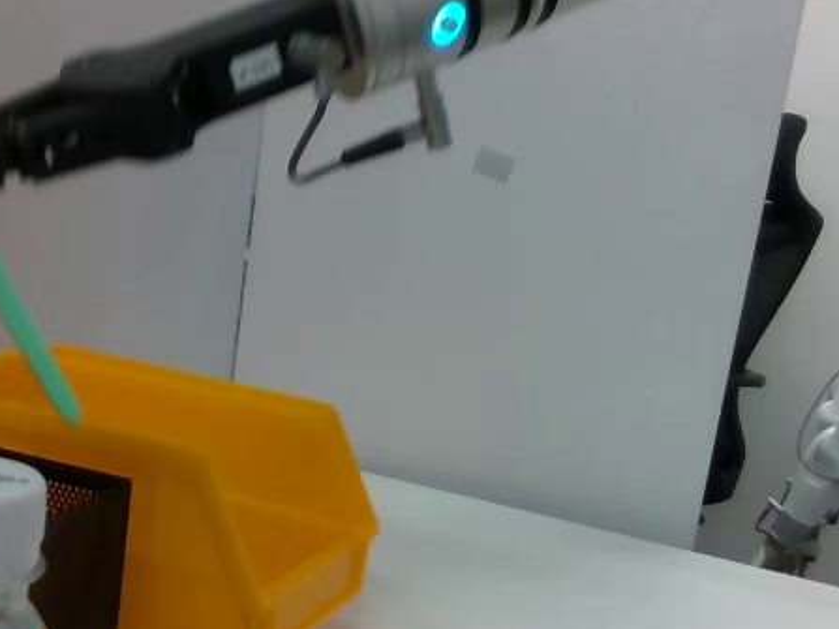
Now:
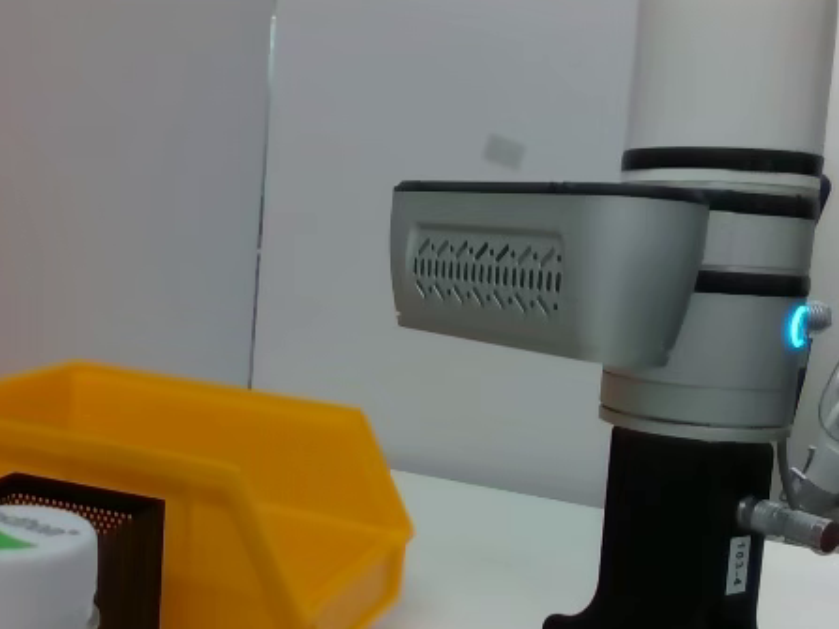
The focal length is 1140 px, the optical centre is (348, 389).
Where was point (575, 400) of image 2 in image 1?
[557, 416]
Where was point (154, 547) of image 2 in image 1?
[118, 524]
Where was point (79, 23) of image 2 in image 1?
[80, 12]
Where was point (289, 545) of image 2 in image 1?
[256, 535]
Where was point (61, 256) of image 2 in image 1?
[48, 240]
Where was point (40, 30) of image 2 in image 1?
[40, 17]
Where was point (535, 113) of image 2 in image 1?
[526, 128]
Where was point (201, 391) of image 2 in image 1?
[178, 379]
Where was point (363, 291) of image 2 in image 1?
[348, 295]
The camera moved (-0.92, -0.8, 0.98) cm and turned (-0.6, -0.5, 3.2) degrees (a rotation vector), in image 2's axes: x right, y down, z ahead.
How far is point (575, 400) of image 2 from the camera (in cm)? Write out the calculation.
Match in image 1: (557, 416)
Lens distortion: small
Without the rotation = (557, 416) rotated by (0.6, 0.5, -3.2) degrees = (568, 392)
Parallax in y = 392 − 400 = -8 px, too small to triangulate
Estimated depth ≈ 90.7 cm
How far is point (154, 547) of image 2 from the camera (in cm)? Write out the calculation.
Match in image 1: (118, 524)
Lens distortion: small
Without the rotation = (118, 524) rotated by (0.6, 0.5, -3.2) degrees = (136, 524)
Parallax in y = 524 − 547 = -23 px
Pixels from centre = 524 − 389 = 135 px
Depth = (focal length × move down − pixels from centre × move ahead) ÷ parallax = (1140 × (-0.8) − 135 × 0.98) ÷ (-23) = (-912 − 132.3) ÷ (-23) = -1044.3 ÷ (-23) = 45.4 cm
